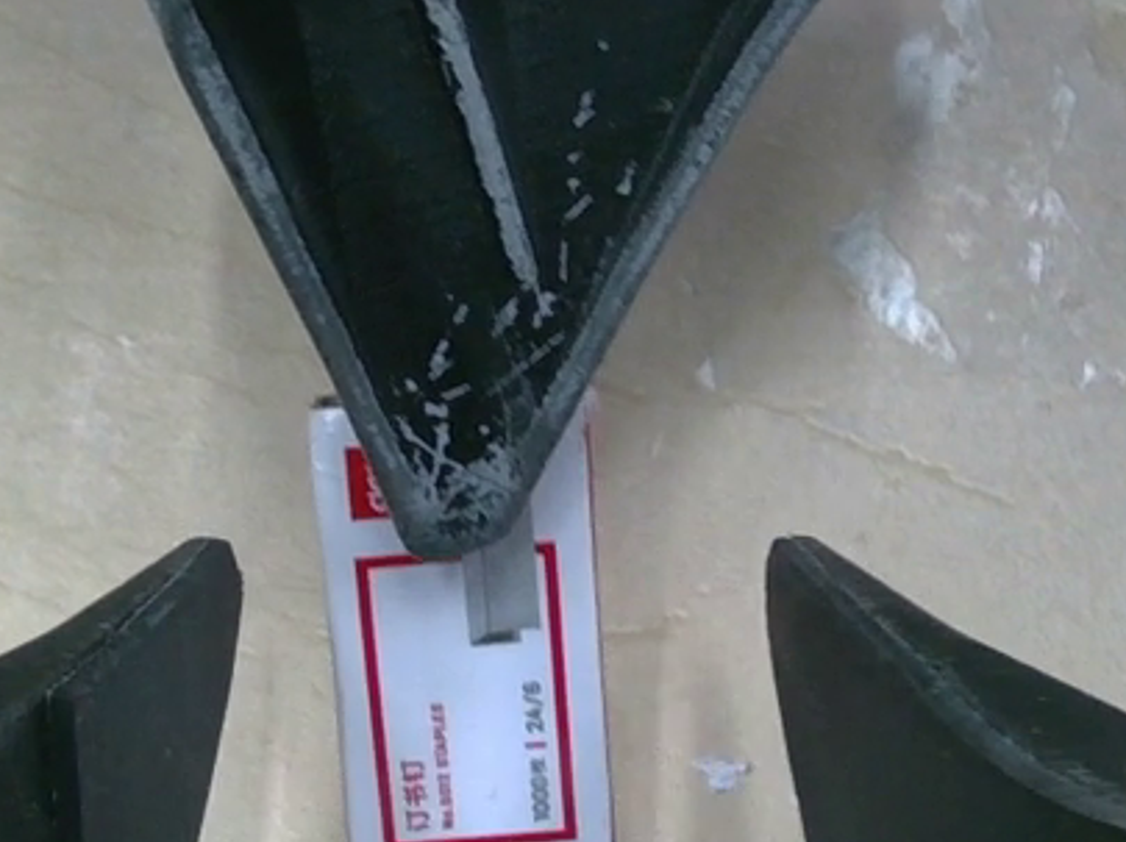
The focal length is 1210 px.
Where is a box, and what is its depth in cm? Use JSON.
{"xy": [468, 654], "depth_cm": 15.5}
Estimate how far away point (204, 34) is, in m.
0.10
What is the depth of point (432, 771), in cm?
15.7
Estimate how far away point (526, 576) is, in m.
0.15
